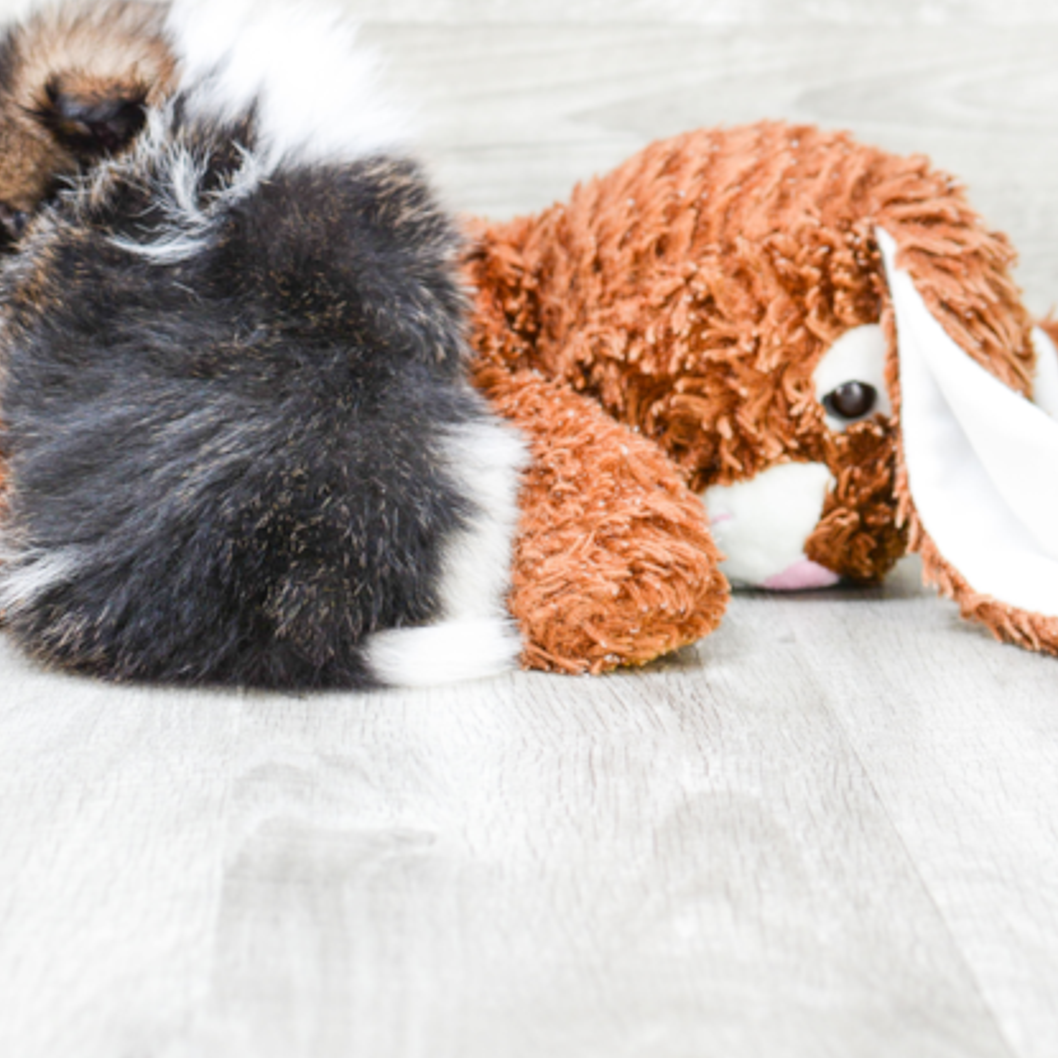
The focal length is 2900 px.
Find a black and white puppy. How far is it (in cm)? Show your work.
Position in the image: (225, 358)
Endpoints: (103, 1), (337, 684)
Apparent size = √((337 - 103)² + (684 - 1)²) = 722 px
Actual size ≈ 17.1 cm
Distance from the camera = focal length · actual size / apparent size = 2900 · 17.1 / 722 = 68.7 cm
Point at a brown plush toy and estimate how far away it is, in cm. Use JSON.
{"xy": [577, 355], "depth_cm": 75.7}
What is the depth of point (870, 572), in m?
0.776
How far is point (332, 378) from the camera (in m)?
0.675
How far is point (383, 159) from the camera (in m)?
0.703
